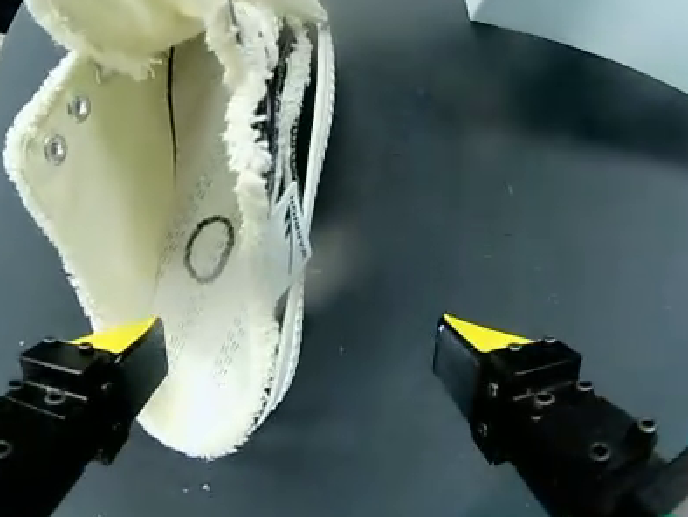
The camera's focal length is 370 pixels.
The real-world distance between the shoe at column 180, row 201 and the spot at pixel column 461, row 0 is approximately 22.6 centimetres.
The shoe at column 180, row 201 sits 16.8 centimetres from the camera.
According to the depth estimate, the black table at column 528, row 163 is 19.7 centimetres from the camera.
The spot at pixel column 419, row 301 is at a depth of 18.7 centimetres.
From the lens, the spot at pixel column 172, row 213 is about 16.7 centimetres away.
